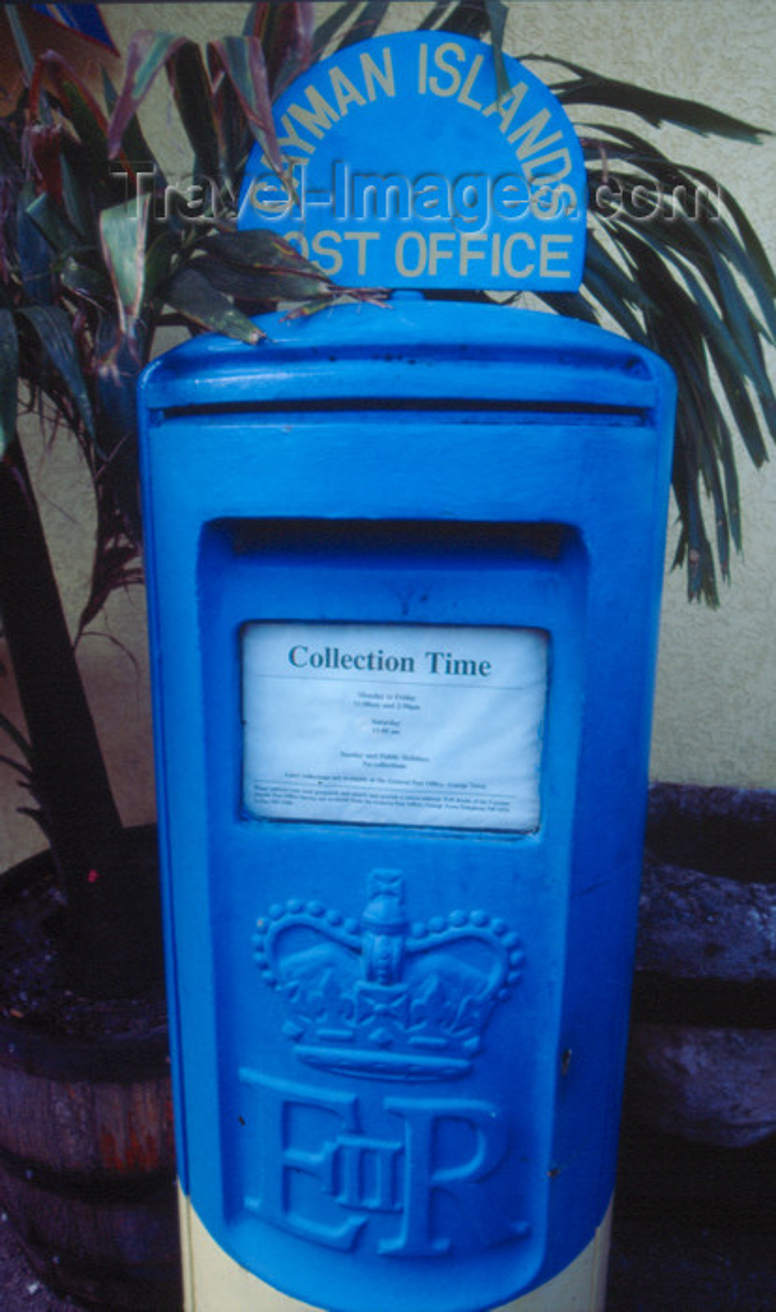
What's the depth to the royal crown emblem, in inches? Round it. It's about 36 inches away.
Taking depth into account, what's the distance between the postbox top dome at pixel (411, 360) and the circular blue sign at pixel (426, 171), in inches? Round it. Somewhere around 8 inches.
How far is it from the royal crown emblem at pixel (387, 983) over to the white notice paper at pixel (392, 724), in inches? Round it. They're about 8 inches apart.
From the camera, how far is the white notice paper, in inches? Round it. The depth is 35 inches.
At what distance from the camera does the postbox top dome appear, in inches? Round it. Depth: 32 inches.
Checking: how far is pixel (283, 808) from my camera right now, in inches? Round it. Roughly 36 inches.
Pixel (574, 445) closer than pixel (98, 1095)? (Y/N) Y.
